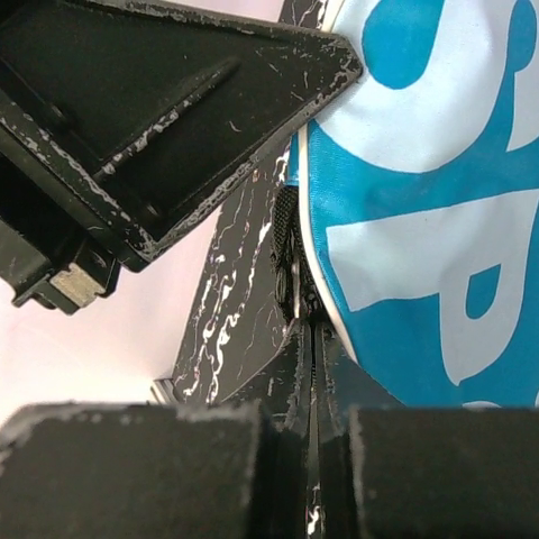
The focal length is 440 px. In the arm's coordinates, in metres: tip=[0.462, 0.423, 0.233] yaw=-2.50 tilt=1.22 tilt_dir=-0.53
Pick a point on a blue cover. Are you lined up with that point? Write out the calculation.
Blue cover: at (459, 179)
Spot straight below the gripper: (315, 331)
Error right in the image ≈ 0.037 m
Error up in the image ≈ 0.053 m
Image right, in the arm's axes = (cos(yaw), sin(yaw)) = (cos(-2.50), sin(-2.50)) = (-0.801, -0.598)
Image up, in the arm's axes = (-sin(yaw), cos(yaw)) = (0.598, -0.801)
Move = error right * image right + error up * image up = 0.037 * (-0.801, -0.598) + 0.053 * (0.598, -0.801) = (0.002, -0.065) m
Target = tip + move = (0.462, 0.423) + (0.002, -0.065) = (0.464, 0.358) m
Distance to move = sqrt(0.002^2 + (-0.065)^2) = 0.065 m
Lined up (within 0.02 m)? 0.065 >= 0.02, so no
